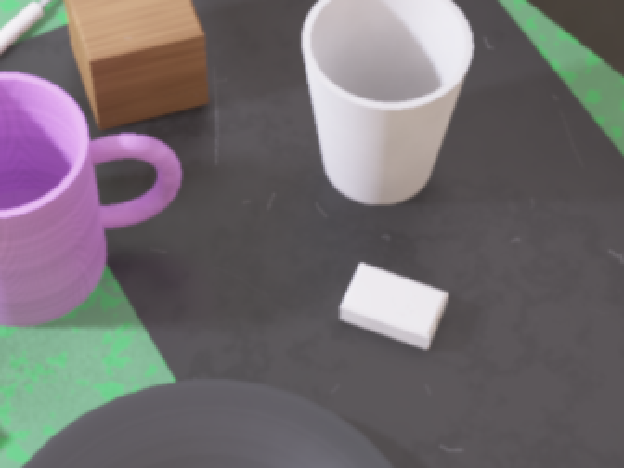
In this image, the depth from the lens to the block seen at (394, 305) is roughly 29.4 inches.
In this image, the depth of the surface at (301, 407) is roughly 28.1 inches.
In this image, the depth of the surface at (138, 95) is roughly 31.5 inches.
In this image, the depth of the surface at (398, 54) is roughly 30.8 inches.
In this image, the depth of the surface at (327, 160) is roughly 30.9 inches.
